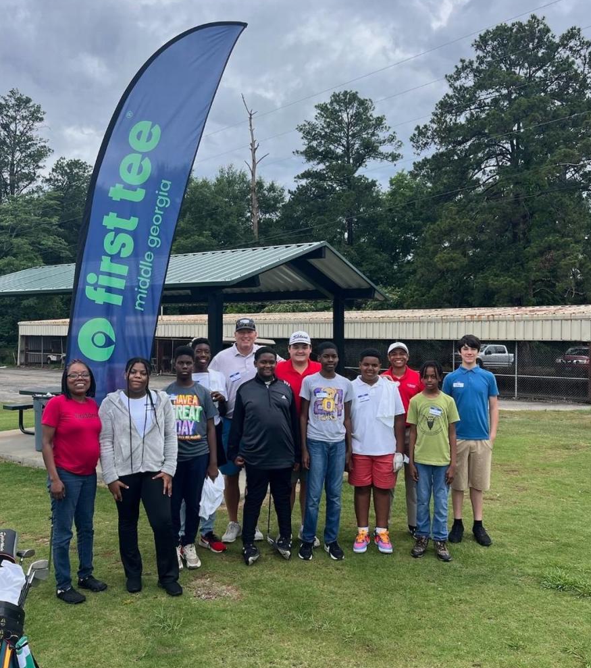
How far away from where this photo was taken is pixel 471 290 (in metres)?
34.0

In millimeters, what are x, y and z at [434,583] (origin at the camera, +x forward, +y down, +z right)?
(4240, 1747, 975)

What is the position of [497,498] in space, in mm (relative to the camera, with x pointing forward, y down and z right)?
(6471, 1761, 2157)

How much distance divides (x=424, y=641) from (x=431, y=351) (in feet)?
65.8

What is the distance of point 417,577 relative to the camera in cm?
434

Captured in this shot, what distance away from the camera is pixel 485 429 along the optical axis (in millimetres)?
4931

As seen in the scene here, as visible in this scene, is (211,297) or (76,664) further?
(211,297)

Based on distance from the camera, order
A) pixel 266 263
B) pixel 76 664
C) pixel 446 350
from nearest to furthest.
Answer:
pixel 76 664, pixel 266 263, pixel 446 350

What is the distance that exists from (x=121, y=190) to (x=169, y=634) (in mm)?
3862

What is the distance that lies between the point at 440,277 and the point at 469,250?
2.22 m

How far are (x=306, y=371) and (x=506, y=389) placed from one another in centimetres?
1621

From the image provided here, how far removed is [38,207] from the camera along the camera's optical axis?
45.5 metres

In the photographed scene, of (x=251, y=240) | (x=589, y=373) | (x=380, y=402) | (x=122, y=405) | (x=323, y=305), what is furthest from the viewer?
(x=251, y=240)

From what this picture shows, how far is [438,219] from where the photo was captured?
37339 mm

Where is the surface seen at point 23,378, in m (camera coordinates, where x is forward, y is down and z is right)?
(29.99, 2.22, -13.51)

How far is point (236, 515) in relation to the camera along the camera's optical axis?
17.3 feet

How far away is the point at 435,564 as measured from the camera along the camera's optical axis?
4.58 m

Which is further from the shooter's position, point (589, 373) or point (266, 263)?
point (589, 373)

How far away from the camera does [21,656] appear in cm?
205

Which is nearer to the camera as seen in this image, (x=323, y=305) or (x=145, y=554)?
(x=145, y=554)

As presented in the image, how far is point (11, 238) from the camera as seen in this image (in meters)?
44.1

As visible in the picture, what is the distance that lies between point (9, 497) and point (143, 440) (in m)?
3.53

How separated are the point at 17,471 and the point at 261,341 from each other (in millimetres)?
5878
